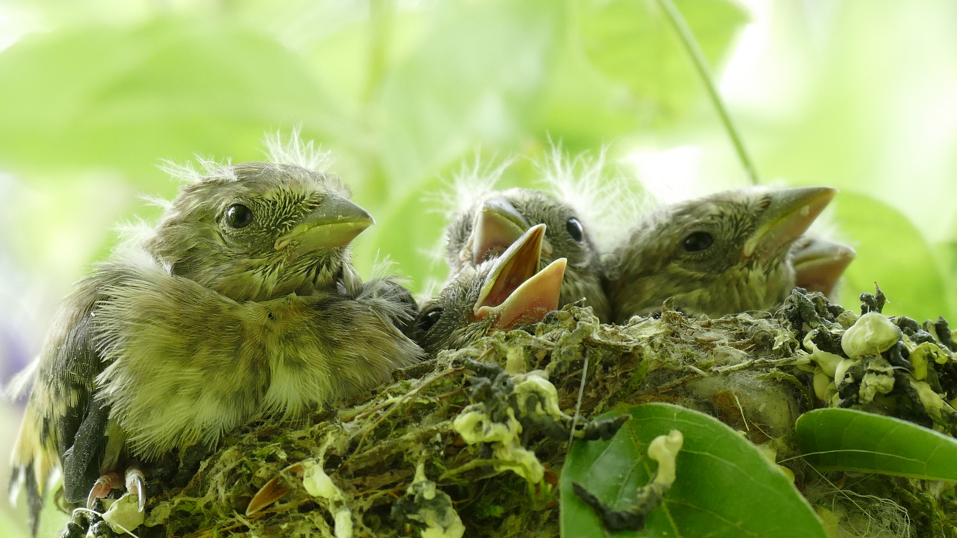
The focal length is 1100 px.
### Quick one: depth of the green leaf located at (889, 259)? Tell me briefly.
Estimated at 6.8 inches.

